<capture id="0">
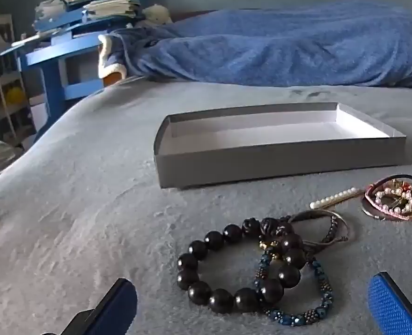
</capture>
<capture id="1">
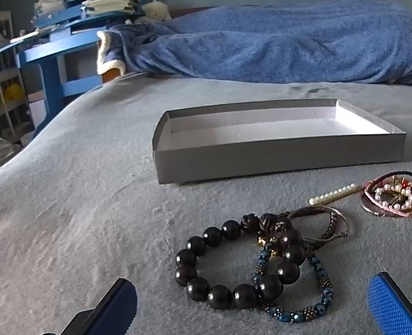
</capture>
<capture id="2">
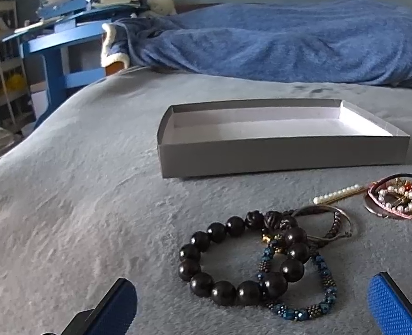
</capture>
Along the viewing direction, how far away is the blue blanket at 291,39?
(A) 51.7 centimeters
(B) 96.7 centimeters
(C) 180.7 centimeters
B
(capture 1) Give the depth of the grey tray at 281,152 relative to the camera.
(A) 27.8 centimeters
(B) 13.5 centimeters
A
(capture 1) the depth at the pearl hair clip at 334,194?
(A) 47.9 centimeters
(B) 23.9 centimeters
B
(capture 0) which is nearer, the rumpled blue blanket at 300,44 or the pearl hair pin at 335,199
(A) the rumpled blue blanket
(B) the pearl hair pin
B
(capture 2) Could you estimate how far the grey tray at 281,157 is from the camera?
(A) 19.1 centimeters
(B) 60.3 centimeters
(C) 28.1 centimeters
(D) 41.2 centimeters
C
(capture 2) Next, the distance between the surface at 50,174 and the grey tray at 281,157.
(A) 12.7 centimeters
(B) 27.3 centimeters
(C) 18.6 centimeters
B
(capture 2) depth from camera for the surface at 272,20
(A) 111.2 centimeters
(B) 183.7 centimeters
A
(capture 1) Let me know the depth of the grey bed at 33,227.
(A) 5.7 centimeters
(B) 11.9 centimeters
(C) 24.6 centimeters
C
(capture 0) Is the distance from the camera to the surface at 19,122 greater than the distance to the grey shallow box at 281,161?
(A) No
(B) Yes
B
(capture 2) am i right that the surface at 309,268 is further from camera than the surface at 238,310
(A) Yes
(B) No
A
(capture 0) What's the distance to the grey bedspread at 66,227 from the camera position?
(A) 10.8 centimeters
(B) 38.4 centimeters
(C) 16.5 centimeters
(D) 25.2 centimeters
D
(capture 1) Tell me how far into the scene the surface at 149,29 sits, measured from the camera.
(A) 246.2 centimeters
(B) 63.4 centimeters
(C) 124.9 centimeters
C
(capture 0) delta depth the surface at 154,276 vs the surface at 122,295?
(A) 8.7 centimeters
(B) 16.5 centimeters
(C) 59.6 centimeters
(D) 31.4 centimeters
A
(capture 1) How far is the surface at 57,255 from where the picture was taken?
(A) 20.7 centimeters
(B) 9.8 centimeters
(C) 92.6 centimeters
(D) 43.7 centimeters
A
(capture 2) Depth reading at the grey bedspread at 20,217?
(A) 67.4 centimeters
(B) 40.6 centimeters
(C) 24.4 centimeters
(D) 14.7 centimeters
C
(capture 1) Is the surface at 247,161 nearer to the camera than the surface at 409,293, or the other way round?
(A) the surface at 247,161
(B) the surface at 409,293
B
